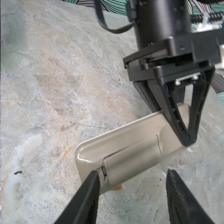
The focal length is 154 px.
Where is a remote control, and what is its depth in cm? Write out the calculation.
Pixel: (144, 130)
Opposite edges: (79, 175), (170, 126)
Apparent size = √((170 - 79)² + (175 - 126)²) = 103 px
Actual size ≈ 9.4 cm
Depth = focal length · actual size / apparent size = 154 · 9.4 / 103 = 14.1 cm
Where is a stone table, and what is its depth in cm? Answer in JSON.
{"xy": [49, 62], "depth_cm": 37.4}
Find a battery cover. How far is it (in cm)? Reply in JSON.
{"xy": [131, 155], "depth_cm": 14.1}
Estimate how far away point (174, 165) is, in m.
0.37
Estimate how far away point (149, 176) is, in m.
0.33
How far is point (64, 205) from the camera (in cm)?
24.1
